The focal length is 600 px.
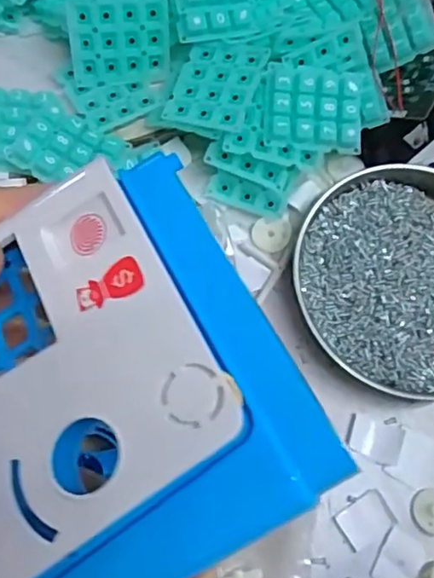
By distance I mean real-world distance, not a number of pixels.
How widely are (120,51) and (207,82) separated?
0.188 feet

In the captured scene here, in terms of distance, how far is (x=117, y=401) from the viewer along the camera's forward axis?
17.3 centimetres

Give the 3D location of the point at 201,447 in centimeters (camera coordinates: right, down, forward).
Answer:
(-0.5, 4.3, 16.5)

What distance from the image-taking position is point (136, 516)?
0.172m

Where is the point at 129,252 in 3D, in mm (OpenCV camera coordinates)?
(-28, -12, 190)

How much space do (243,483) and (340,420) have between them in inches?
6.98

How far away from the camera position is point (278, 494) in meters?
0.173

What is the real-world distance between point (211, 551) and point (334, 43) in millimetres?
297

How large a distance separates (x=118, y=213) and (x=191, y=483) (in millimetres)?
88

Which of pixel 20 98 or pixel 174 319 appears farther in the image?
pixel 20 98

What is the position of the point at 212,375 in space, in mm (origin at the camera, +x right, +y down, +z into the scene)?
(-2, 25, 172)

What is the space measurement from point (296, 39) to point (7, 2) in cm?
18.3

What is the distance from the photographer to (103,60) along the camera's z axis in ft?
1.184

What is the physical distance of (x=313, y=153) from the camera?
358 millimetres

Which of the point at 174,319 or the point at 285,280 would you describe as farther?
the point at 285,280

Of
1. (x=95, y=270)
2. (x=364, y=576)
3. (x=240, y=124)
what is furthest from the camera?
(x=240, y=124)

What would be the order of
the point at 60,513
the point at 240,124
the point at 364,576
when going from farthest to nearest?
the point at 240,124 > the point at 364,576 > the point at 60,513

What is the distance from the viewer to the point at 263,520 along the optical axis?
0.174 meters

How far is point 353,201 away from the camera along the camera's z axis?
1.214 ft

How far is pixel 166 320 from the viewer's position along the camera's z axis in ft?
0.588

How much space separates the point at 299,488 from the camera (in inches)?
6.82

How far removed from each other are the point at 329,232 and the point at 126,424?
22.9 centimetres

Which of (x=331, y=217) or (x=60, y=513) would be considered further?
(x=331, y=217)
